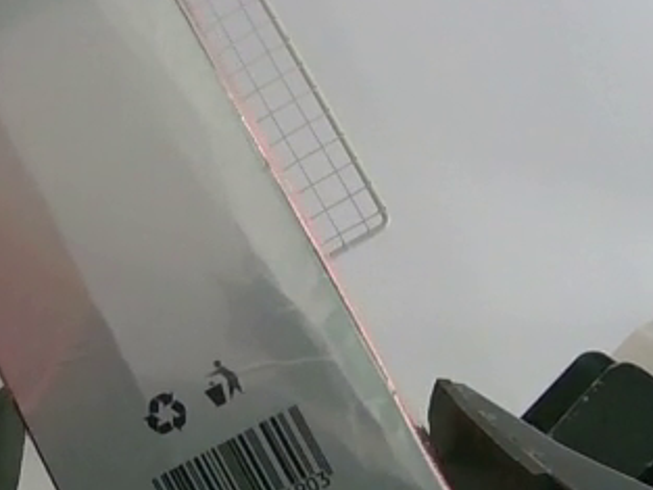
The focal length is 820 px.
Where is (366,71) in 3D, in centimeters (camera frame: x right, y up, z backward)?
(2.8, 12.7, -61.9)

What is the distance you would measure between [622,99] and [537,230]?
12.5 centimetres

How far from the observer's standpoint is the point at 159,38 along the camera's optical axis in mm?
98

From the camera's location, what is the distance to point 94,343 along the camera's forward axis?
101mm

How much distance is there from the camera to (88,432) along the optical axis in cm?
10.2

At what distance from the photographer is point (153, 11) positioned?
3.85 inches

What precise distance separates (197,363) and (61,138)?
33mm

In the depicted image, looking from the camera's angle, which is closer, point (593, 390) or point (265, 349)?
point (265, 349)

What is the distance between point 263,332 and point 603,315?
0.755 m

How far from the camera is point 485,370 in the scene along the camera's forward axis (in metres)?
0.807

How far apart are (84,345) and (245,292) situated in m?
0.022

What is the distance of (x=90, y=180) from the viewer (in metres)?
0.099

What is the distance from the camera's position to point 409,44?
24.30 inches

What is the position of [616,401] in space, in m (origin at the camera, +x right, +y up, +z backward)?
(0.064, -0.035, -0.187)

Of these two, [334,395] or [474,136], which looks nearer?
[334,395]

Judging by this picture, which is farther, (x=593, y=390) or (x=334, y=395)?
(x=593, y=390)

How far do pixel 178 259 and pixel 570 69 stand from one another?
2.005 ft

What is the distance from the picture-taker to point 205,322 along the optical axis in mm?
102

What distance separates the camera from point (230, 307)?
102 millimetres

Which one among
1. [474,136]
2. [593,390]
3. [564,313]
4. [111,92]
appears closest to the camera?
[111,92]

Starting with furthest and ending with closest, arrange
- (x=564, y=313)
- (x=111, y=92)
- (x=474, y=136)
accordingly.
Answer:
(x=564, y=313) > (x=474, y=136) > (x=111, y=92)

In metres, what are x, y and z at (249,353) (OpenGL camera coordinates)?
(-0.010, -0.014, -0.102)

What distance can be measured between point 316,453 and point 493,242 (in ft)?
2.109
